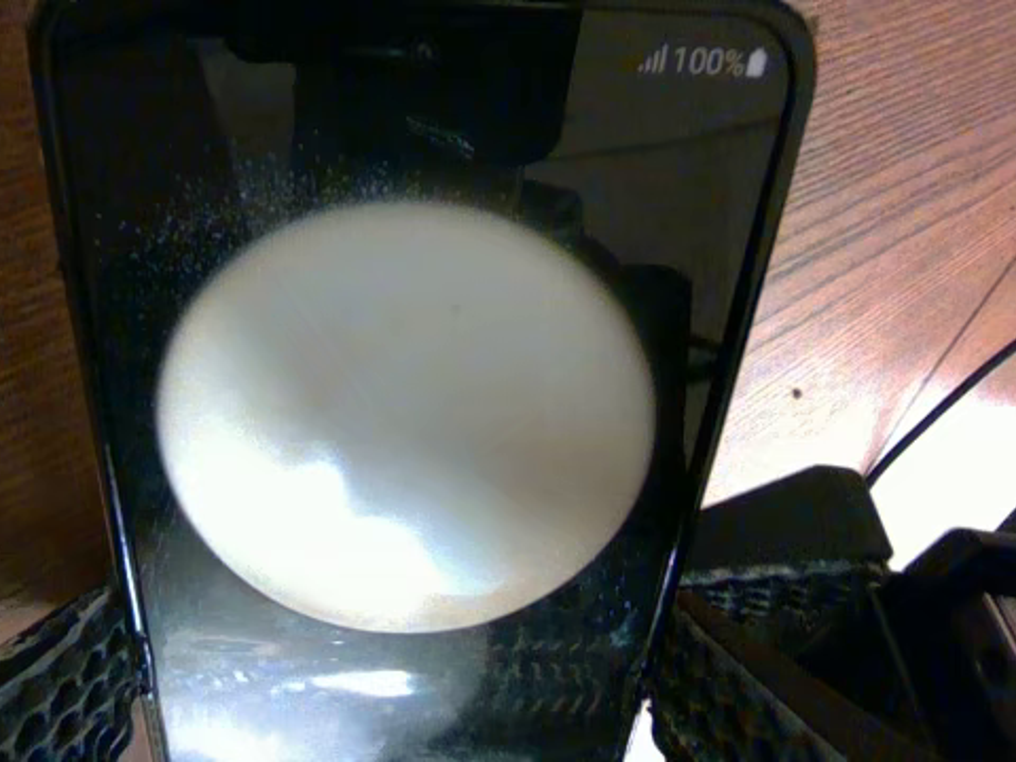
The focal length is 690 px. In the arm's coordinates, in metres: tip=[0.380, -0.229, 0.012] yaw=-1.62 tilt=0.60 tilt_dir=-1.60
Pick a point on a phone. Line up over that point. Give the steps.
Phone: at (591, 123)
Where the gripper would land: (401, 625)
Error right in the picture ≈ 0.013 m
Error up in the picture ≈ 0.066 m
Picture right, in the arm's axes = (cos(yaw), sin(yaw)) = (cos(-1.62), sin(-1.62)) = (-0.049, -0.999)
Picture up, in the arm's axes = (-sin(yaw), cos(yaw)) = (0.999, -0.049)
Move = error right × picture right + error up × picture up = 0.013 × (-0.049, -0.999) + 0.066 × (0.999, -0.049) = (0.065, -0.016) m
New position = tip + move = (0.380, -0.229) + (0.065, -0.016) = (0.445, -0.245) m
Distance to move = √(0.065² + (-0.016)²) = 0.067 m
Lined up before the move (within 0.02 m)? 0.067 ≥ 0.02, so no
